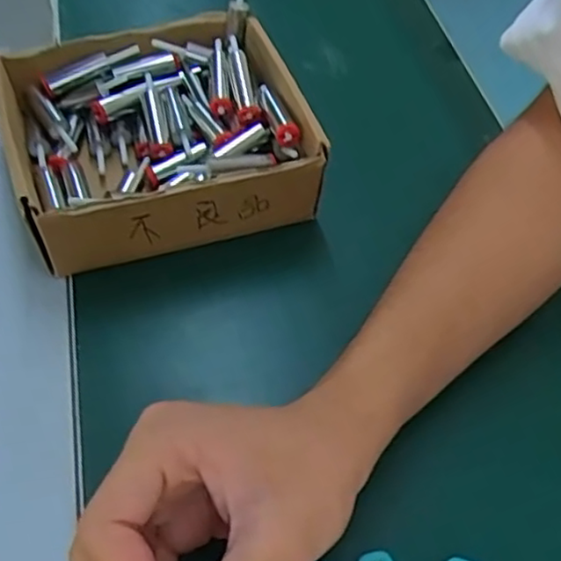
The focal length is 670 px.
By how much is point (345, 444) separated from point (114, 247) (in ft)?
0.58

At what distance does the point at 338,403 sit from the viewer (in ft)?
0.87

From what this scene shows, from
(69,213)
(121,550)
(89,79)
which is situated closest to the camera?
(121,550)

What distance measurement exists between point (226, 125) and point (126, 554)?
27.3cm

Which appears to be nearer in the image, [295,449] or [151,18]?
[295,449]

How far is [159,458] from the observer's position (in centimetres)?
22.9

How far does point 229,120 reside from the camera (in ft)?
1.36

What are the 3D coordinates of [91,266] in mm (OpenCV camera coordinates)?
(-105, -7, 371)

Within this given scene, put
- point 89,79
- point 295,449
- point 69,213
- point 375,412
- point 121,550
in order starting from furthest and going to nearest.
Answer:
point 89,79 > point 69,213 > point 375,412 > point 295,449 > point 121,550

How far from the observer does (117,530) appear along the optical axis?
21.7 centimetres

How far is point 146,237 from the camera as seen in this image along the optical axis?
366 mm

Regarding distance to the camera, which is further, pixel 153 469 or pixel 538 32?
pixel 538 32

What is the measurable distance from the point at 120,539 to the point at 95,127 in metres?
0.28

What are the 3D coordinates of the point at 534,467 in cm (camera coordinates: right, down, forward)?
(13.4, 9.9, 34.7)

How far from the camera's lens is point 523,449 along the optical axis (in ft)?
1.15

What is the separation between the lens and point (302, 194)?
0.38 meters

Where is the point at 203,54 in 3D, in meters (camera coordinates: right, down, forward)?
(-0.049, -0.144, 0.432)

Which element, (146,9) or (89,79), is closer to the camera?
(89,79)

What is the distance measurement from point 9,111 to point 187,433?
0.25m

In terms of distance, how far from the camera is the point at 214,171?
1.236 ft

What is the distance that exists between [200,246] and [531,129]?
197mm

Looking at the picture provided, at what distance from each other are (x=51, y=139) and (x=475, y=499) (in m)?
0.32

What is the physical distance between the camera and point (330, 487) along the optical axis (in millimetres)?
248
